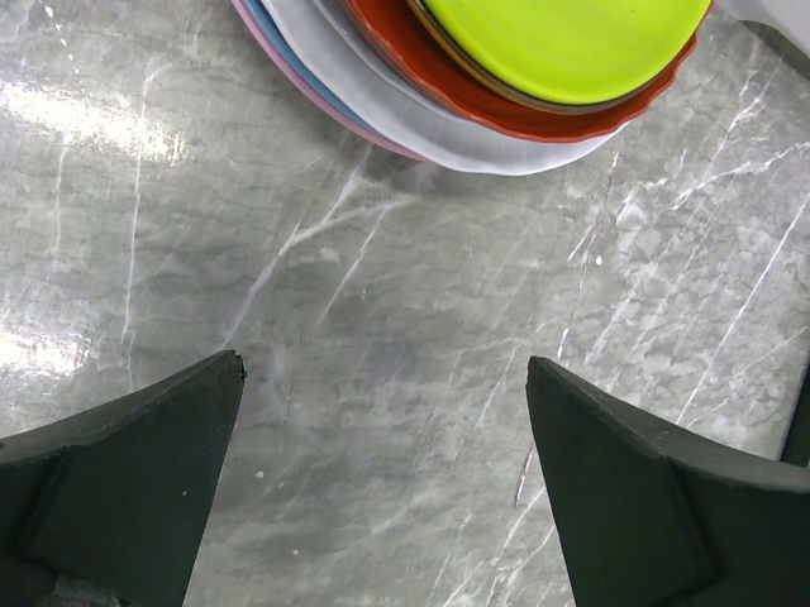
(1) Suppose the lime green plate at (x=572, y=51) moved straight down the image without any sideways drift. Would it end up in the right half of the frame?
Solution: yes
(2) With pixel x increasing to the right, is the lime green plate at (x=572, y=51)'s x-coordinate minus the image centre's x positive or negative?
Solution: positive
